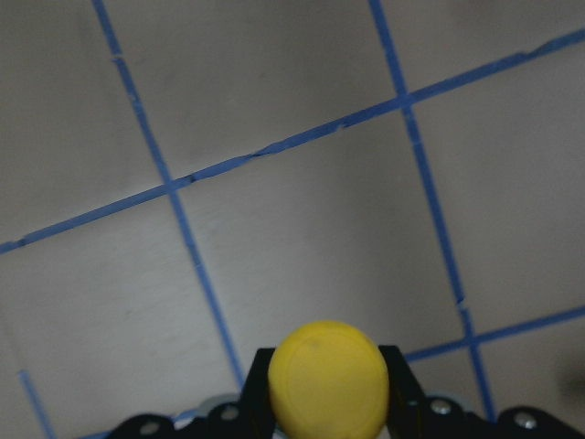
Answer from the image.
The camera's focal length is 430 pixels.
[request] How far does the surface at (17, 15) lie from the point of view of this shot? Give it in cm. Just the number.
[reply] 41.1
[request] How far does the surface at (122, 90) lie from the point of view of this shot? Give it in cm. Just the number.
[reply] 41.4
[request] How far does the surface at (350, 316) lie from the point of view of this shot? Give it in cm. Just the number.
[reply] 43.1
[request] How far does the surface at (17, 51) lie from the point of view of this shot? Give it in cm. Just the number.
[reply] 41.9
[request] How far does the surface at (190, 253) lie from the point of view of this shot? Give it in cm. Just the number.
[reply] 43.9
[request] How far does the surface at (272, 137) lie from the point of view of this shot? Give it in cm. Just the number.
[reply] 40.5
